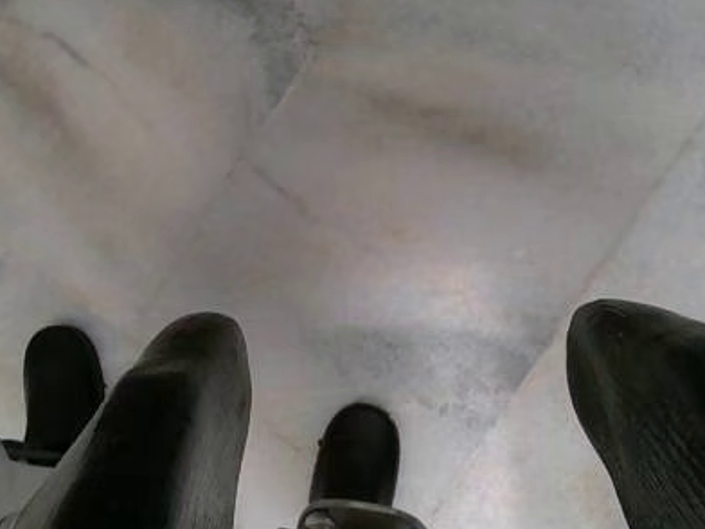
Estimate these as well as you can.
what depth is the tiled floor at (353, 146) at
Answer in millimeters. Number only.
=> 665
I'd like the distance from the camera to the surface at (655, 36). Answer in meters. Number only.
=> 0.671
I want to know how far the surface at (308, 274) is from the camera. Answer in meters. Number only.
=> 0.656
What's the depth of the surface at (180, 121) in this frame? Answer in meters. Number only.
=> 0.673
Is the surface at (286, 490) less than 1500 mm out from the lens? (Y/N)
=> Y
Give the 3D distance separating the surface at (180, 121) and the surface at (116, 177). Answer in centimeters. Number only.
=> 7.9
